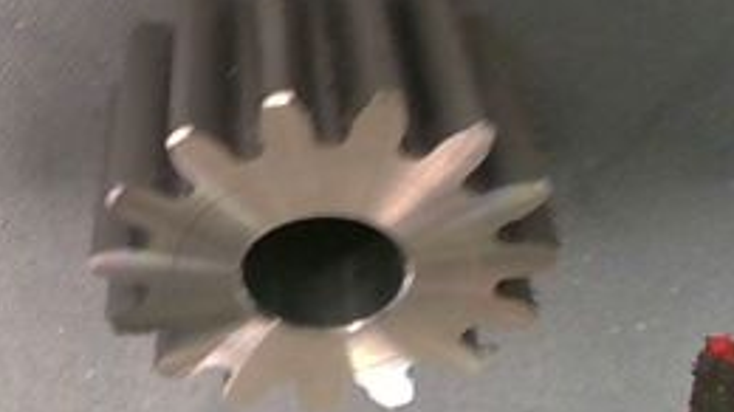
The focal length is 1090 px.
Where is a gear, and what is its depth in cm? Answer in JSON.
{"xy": [337, 255], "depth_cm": 10.5}
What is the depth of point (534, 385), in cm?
14.7
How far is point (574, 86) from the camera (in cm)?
11.5
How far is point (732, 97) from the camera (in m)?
0.116
